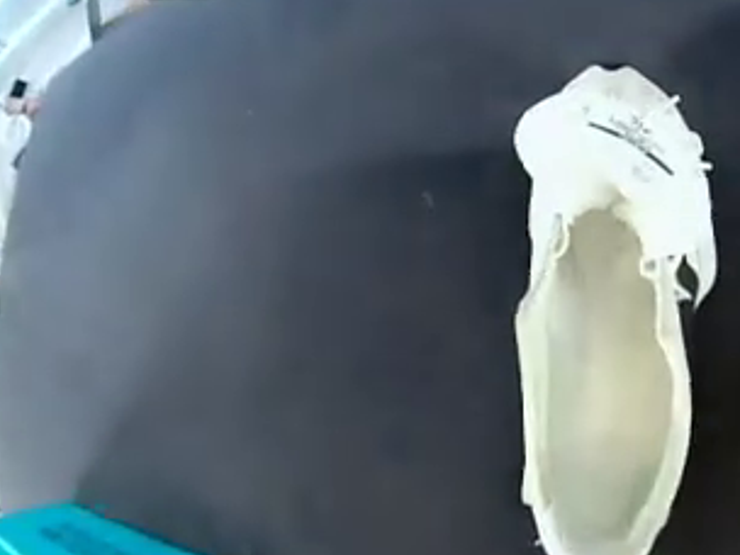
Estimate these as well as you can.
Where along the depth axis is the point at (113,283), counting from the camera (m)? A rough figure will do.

About 0.52m.

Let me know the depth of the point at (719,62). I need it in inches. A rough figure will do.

About 11in.

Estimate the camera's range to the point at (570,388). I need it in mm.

About 220mm.

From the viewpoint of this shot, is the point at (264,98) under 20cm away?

Nope.

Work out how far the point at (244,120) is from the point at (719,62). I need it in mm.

About 395mm.

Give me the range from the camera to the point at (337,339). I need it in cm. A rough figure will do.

About 37cm.

